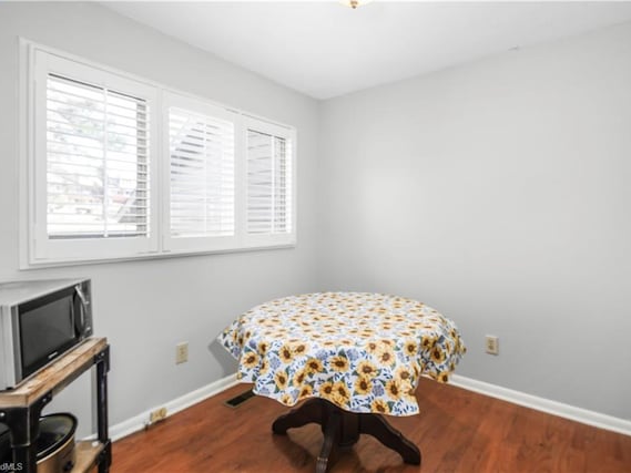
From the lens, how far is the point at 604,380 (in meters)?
2.01

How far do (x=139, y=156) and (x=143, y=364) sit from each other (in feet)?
3.99

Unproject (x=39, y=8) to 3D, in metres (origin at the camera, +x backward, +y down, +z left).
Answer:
(-1.70, -1.06, 1.28)

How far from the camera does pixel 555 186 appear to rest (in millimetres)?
2137

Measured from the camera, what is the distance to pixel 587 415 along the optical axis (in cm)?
205

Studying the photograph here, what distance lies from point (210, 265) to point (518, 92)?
2.36 metres

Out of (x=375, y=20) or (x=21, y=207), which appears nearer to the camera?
(x=21, y=207)

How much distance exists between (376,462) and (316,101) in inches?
113

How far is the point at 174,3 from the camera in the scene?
6.21 ft

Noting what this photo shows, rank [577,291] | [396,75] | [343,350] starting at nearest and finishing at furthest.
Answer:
[343,350] → [577,291] → [396,75]

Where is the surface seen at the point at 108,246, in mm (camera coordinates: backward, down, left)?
(-1933, 53, 1102)

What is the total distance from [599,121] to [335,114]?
77.8 inches

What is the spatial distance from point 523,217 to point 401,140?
109cm

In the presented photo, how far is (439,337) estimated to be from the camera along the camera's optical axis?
1.60m

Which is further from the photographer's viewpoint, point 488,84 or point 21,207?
point 488,84

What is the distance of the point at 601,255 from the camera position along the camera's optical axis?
200cm

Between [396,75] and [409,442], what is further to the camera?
[396,75]

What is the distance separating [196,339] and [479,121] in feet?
8.04

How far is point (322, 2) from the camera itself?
1.84 m

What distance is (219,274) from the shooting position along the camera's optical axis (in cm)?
253

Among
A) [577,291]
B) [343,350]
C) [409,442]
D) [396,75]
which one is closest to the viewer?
[343,350]

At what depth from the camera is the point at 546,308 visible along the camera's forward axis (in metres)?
2.19

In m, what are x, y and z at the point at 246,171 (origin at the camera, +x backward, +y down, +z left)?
(-2.67, -0.49, 0.51)
